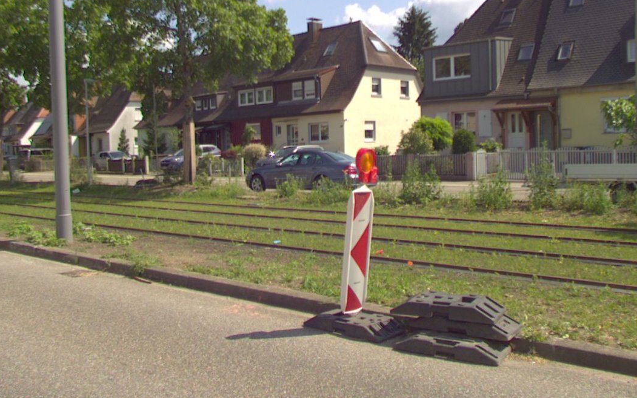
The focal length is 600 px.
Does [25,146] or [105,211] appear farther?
[25,146]

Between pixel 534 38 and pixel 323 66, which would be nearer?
pixel 534 38

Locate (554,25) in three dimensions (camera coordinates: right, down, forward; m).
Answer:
(11.60, -8.31, 29.57)

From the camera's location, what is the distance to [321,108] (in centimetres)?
3701

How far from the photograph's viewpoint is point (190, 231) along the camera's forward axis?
13301 millimetres

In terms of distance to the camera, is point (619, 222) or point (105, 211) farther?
point (105, 211)

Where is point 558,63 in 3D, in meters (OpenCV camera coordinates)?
(11.04, -6.10, 27.88)

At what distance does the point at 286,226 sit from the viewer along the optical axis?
1352 cm

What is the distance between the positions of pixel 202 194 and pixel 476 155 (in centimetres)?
1082

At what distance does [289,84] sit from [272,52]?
17.4 m

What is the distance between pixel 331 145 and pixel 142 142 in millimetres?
21790

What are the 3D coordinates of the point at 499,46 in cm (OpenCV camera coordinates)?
(878, -720, 2929)

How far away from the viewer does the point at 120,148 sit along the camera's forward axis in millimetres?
55905

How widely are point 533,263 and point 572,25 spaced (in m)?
24.1

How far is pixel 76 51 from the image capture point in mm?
32794

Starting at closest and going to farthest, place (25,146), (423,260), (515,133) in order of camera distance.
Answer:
(423,260) < (515,133) < (25,146)

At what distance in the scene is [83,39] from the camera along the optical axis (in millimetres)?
30869

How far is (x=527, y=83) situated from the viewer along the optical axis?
28.6 meters

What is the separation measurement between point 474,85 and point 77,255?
24072 millimetres

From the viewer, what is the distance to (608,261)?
8.70 m

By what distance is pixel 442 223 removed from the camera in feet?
44.6

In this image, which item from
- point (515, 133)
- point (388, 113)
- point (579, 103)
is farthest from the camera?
point (388, 113)

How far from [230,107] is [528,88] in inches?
894
